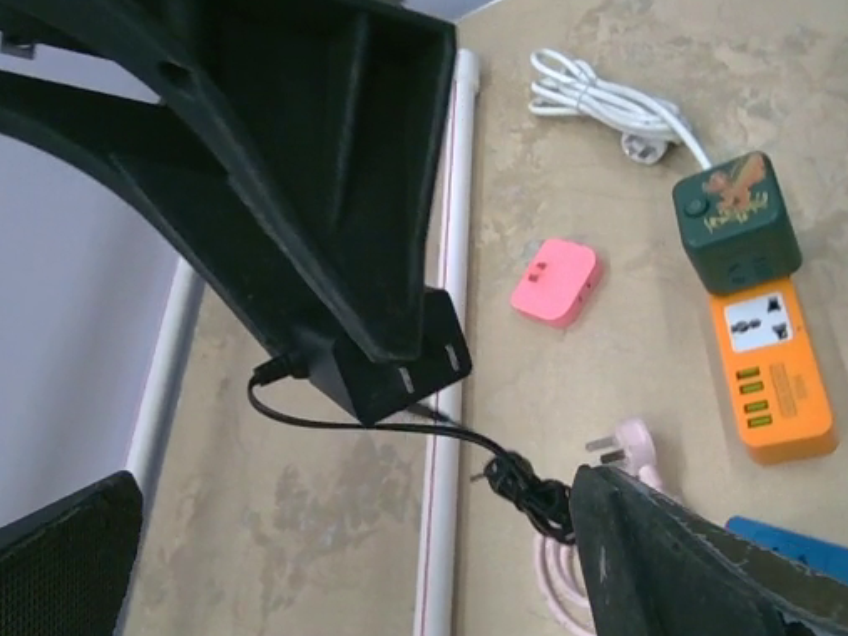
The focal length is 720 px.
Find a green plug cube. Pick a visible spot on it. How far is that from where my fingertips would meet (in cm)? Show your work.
Where the fingertips would meet: at (366, 484), depth ≈ 14.8 cm
Green plug cube: at (731, 213), depth ≈ 40.8 cm
Forward = object depth - fingertip depth = 40.8 - 14.8 = 26.0 cm
Right of the fingertips ≈ 19.4 cm
Down from the fingertips ≈ -11.1 cm
Distance = √(forward² + right² + down²) = √(26.0² + 19.4² + (-11.1)²) = 34.3 cm
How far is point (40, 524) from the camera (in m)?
0.11
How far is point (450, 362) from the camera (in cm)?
19.1
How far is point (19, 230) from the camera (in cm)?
72.4
